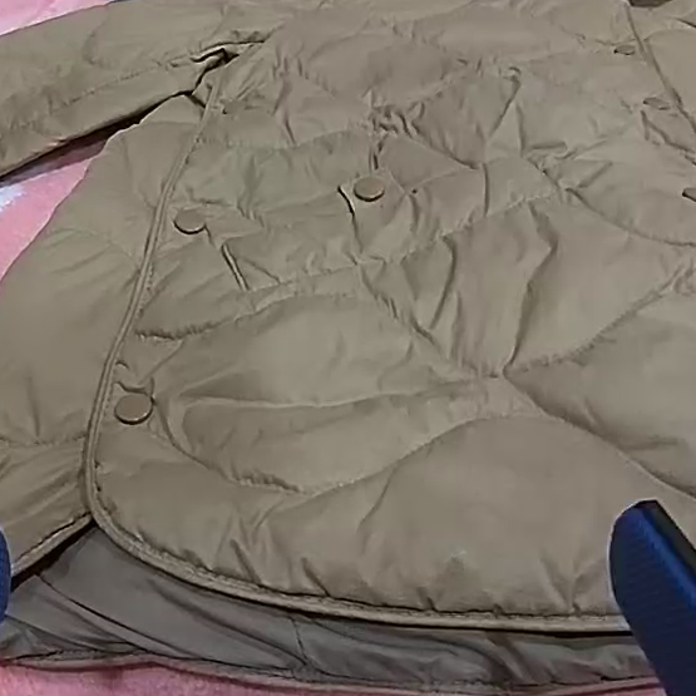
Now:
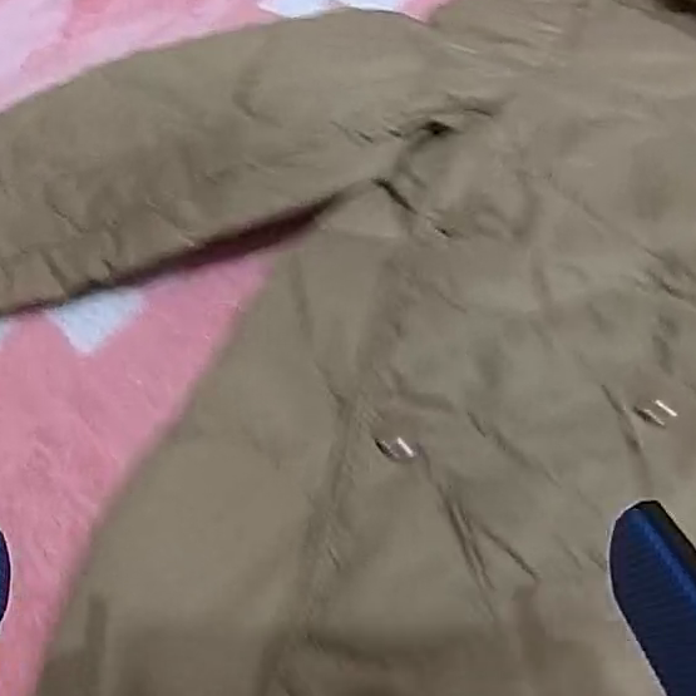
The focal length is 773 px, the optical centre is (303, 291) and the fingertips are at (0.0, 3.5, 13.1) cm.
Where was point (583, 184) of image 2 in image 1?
[325, 74]
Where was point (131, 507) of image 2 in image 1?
[13, 290]
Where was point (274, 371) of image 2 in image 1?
[108, 197]
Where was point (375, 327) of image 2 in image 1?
[174, 165]
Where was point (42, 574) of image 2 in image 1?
out of view
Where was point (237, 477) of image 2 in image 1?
[85, 254]
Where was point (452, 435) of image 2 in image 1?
[225, 217]
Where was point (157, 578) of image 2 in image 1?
[34, 311]
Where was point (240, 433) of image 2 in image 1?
[88, 231]
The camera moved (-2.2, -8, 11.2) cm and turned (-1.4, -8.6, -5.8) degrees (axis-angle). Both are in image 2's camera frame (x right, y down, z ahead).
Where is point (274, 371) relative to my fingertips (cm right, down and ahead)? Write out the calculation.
In image 1: (108, 197)
Lens distortion: small
Corrected for the turn = (108, 197) rotated by (1.4, 8.6, 5.8) degrees = (238, 167)
Shift in y = 167 - 371 = -204 px
Pixels from centre = 167 - 291 = -124 px
Depth = (focal length × move down - pixels from centre × move ahead) / shift = (773 × (-8) - (-124) × 11.2) / (-204) = (-6184 - (-1388.8)) / (-204) = -4795.2 / (-204) = 23.5 cm
Right of the camera = (x - centre x) × depth / focal length = (274 - 303) × 23.5 / 773 = -0.9 cm
Down from the camera = (y - centre y) × depth / focal length = (371 - 291) × 23.5 / 773 = 2.4 cm
Offset = (right, down, depth) - fingertips = (-0.9, 2.4, 23.5) - (0.0, 3.5, 13.1) = (-0.9, -1.1, 10.4) cm
Between the fingers? no
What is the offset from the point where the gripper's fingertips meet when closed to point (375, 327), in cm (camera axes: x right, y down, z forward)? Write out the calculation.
In image 1: (174, 165)
Lens distortion: small
Corrected for the turn = (174, 165) rotated by (1.4, 8.6, 5.8) degrees = (305, 141)
Shift in y = 141 - 327 = -186 px
Pixels from centre = 141 - 291 = -150 px
Depth = (focal length × move down - pixels from centre × move ahead) / shift = (773 × (-8) - (-150) × 11.2) / (-186) = (-6184 - (-1680)) / (-186) = -4504 / (-186) = 24.2 cm
Right of the camera = (x - centre x) × depth / focal length = (375 - 303) × 24.2 / 773 = 2.3 cm
Down from the camera = (y - centre y) × depth / focal length = (327 - 291) × 24.2 / 773 = 1.1 cm
Offset = (right, down, depth) - fingertips = (2.3, 1.1, 24.2) - (0.0, 3.5, 13.1) = (2.3, -2.4, 11.1) cm
Between the fingers? no
